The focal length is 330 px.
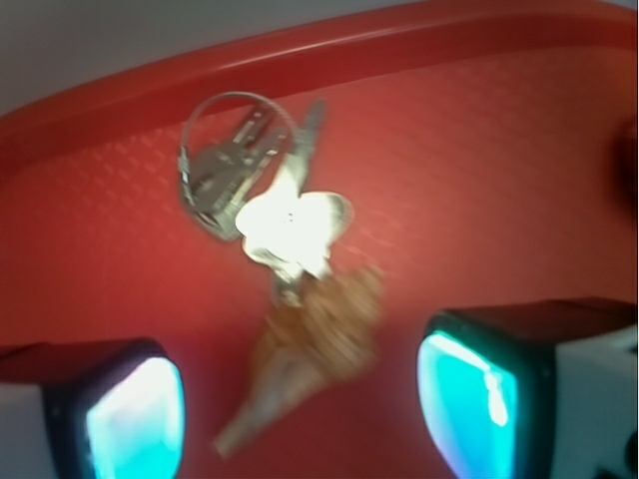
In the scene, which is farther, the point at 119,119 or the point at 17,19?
the point at 119,119

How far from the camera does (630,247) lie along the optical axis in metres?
0.114

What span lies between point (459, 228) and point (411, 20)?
0.257 ft

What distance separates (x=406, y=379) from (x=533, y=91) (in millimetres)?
122

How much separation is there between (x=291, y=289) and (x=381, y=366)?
42 millimetres

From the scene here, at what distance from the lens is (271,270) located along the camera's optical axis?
12.0 centimetres

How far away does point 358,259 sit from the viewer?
11.9 centimetres

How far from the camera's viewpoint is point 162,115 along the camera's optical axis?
0.413 feet

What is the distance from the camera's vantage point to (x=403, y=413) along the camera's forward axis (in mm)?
112

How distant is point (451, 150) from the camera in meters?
0.122

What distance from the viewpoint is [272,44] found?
11.8 centimetres

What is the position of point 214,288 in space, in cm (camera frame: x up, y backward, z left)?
(-1.6, -12.1, 3.3)

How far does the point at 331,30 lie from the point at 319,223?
0.233ft

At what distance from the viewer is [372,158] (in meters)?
0.123

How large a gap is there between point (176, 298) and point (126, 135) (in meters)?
0.069

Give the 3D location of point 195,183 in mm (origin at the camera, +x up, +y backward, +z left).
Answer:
(23, -122, 40)

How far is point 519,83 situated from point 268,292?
0.128 metres

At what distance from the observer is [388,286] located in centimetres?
11.7

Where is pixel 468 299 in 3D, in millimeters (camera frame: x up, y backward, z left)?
(-20, -115, -59)

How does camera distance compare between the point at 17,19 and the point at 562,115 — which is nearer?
the point at 17,19
